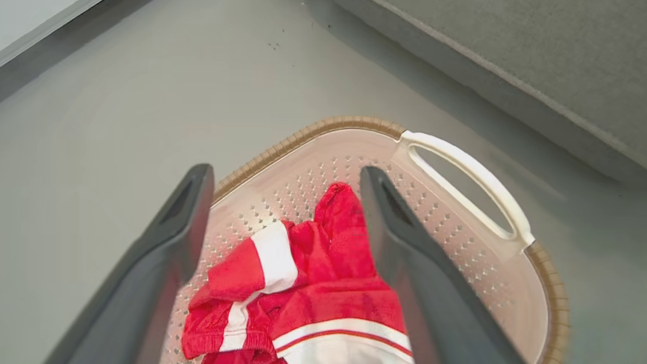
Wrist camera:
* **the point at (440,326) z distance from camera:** 3 inches
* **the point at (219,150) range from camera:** 18 inches
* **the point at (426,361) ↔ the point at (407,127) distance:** 17 inches
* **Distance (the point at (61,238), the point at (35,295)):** 3 inches
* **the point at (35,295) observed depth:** 16 inches
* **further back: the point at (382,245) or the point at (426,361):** The point at (382,245)
